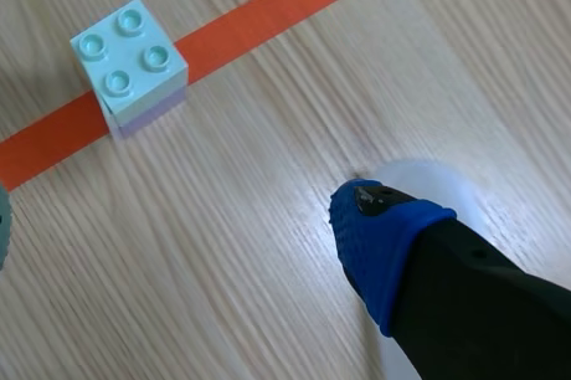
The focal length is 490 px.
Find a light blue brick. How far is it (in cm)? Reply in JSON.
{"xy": [132, 65], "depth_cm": 16.9}
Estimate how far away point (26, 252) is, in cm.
20.0
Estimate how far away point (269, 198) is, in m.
0.209
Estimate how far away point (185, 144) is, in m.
0.210
